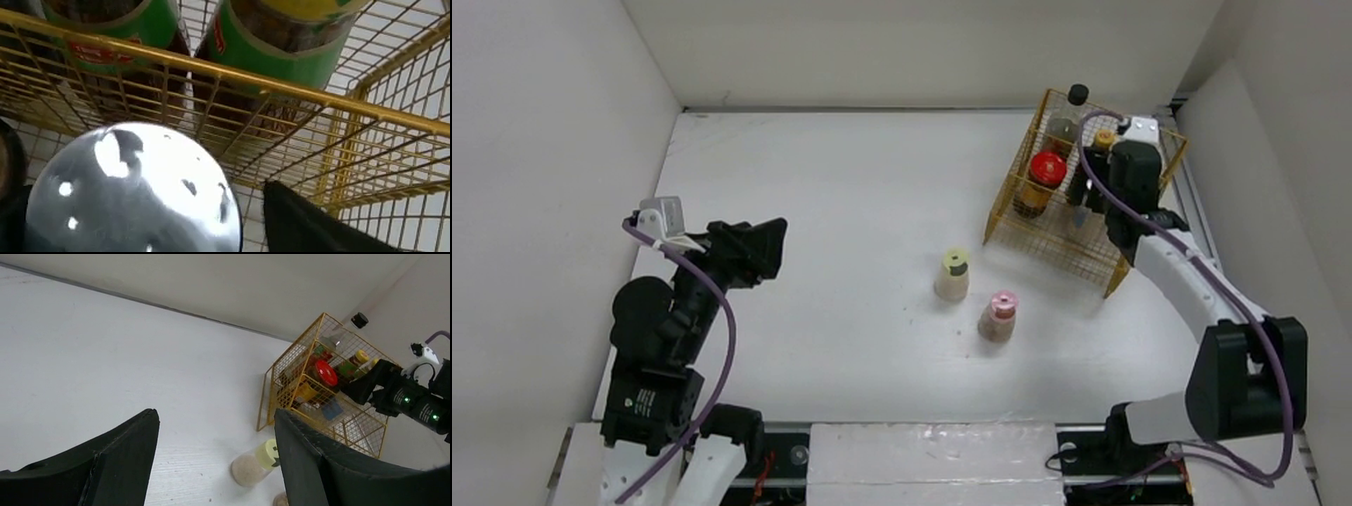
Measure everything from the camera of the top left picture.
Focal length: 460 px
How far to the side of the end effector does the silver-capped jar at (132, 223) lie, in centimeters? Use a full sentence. The lateral offset of the silver-capped jar at (132, 223) from the gripper fingertips is 0.4 centimetres to the left.
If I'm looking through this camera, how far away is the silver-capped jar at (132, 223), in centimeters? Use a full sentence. Relative to the camera, the silver-capped jar at (132, 223) sits at a depth of 11.3 centimetres.
